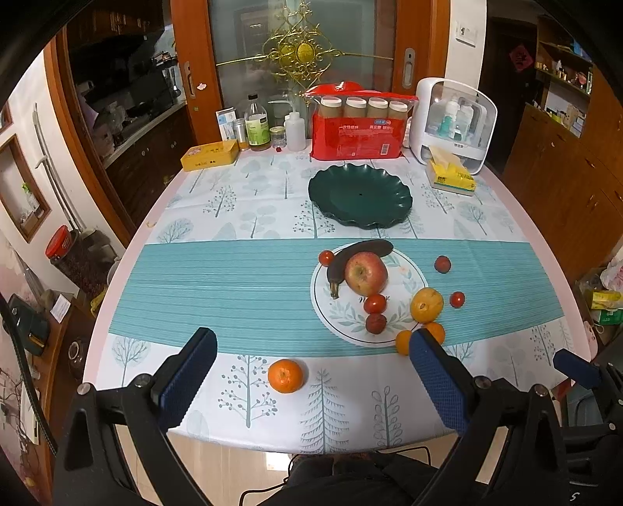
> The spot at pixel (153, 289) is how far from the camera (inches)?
about 15.7in
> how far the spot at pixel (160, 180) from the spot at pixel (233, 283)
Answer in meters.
about 1.647m
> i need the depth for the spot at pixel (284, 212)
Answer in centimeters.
about 52.1cm
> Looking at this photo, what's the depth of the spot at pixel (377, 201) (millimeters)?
about 533mm
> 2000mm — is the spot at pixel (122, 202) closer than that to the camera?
yes
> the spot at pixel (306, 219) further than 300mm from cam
yes
